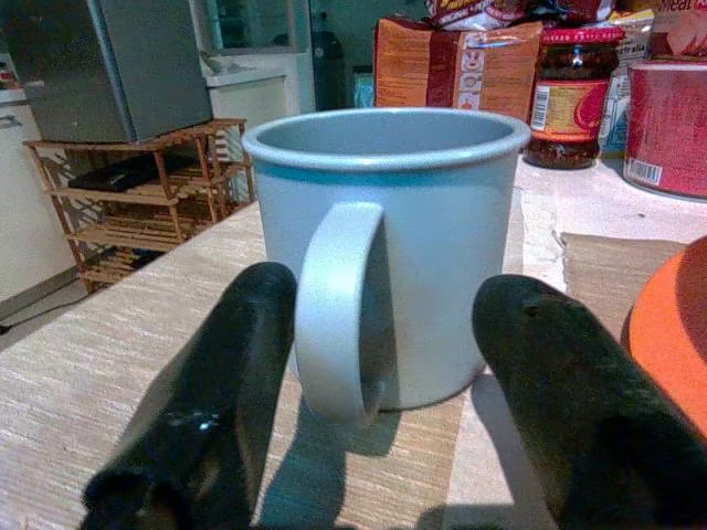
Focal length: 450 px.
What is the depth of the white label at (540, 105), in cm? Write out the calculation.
True span ≈ 3.5 cm
Endpoints: (537, 130), (543, 86)
Apparent span = √((543 − 537)² + (130 − 86)²) = 44 px
Depth = focal length × true span / apparent span = 450 × 3.5 / 44 = 35.8 cm
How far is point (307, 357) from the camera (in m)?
0.088
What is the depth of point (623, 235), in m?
0.257
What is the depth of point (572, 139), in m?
0.369
